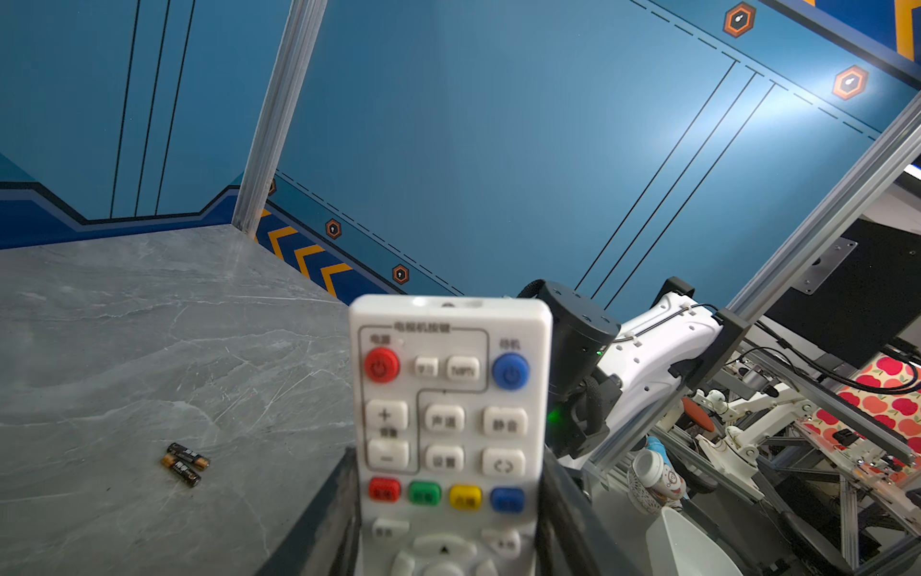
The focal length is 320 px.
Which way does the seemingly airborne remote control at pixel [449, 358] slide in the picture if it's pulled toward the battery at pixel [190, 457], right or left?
left
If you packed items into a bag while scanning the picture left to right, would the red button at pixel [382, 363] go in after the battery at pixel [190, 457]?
yes
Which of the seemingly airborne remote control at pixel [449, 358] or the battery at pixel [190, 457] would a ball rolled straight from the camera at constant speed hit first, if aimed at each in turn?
the seemingly airborne remote control
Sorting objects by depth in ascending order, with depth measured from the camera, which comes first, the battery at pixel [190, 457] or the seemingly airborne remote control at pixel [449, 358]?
the seemingly airborne remote control
